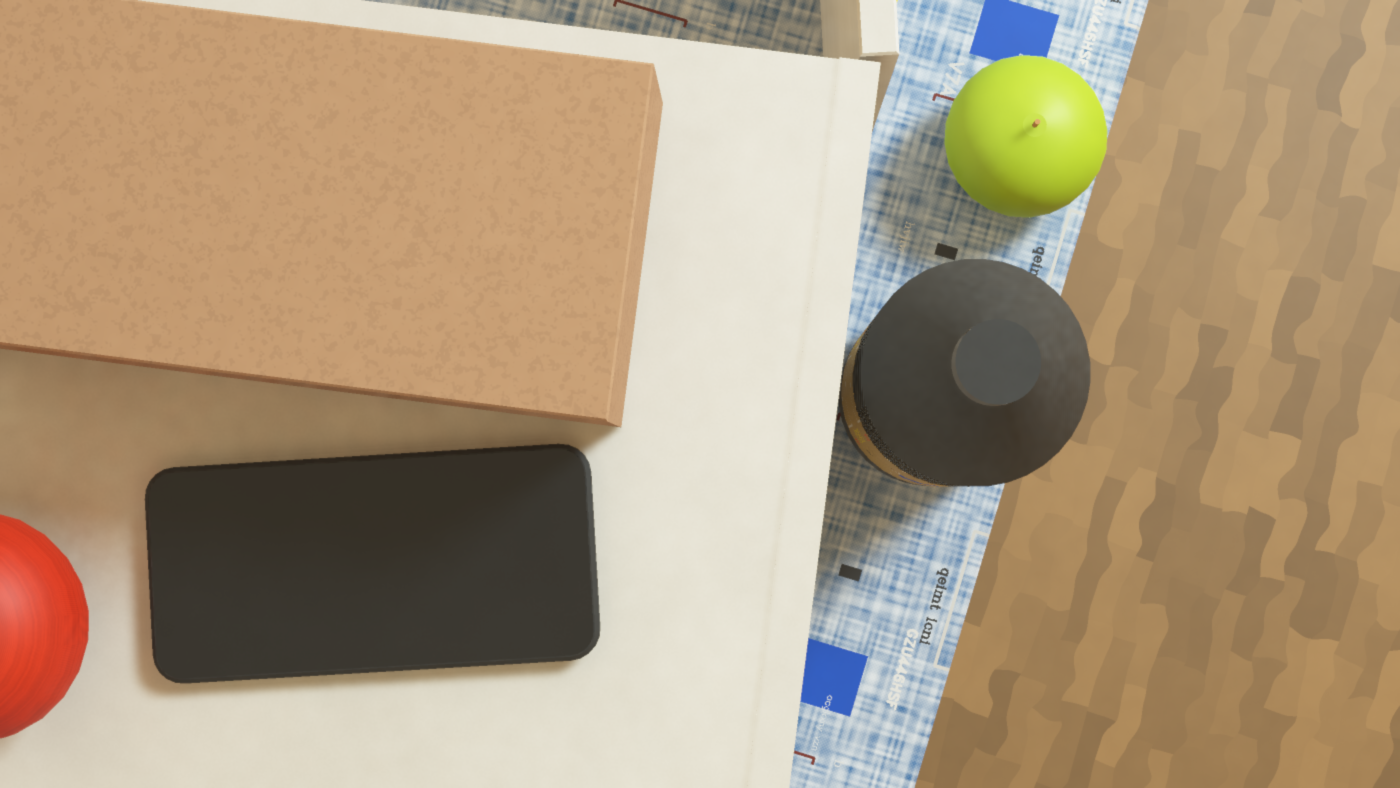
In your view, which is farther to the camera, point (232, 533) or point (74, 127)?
point (232, 533)

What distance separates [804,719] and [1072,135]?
0.307m

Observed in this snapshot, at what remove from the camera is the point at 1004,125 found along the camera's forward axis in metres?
1.042

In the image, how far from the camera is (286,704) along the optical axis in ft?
2.625

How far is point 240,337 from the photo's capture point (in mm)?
727

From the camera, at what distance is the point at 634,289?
30.53 inches

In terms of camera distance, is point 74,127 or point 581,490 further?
point 581,490

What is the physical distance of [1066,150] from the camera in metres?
1.043

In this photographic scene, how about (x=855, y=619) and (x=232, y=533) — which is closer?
(x=232, y=533)

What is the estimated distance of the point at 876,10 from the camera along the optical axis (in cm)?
80.5

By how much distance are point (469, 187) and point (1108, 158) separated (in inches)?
48.06

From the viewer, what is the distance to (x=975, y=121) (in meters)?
1.049

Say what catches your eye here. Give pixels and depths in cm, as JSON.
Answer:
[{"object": "bottle", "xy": [966, 377], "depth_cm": 79.6}]

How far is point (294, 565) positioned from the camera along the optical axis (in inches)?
31.25

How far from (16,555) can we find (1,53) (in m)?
0.164

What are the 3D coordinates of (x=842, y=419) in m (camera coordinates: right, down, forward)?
(0.069, 0.012, 1.097)

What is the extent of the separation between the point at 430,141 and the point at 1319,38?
4.283ft

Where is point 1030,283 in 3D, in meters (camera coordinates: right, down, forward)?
(0.126, -0.042, 0.866)
